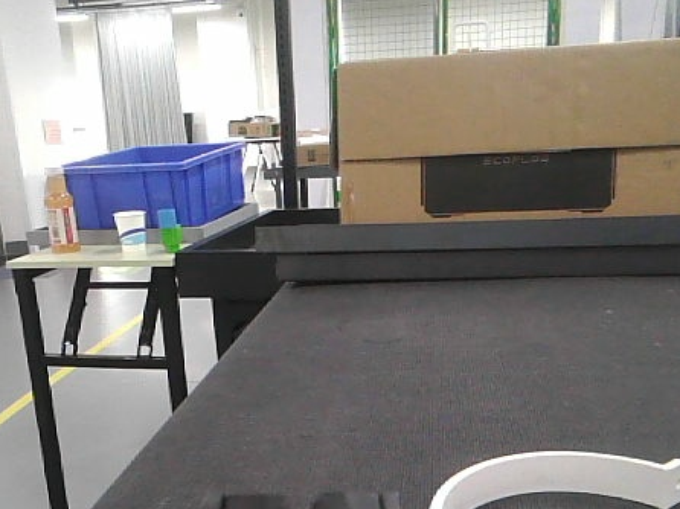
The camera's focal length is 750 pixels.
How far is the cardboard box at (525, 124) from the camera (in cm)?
101.2
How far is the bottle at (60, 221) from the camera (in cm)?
178.2
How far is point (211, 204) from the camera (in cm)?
208.8
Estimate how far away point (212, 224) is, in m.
1.99
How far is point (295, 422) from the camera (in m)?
0.62
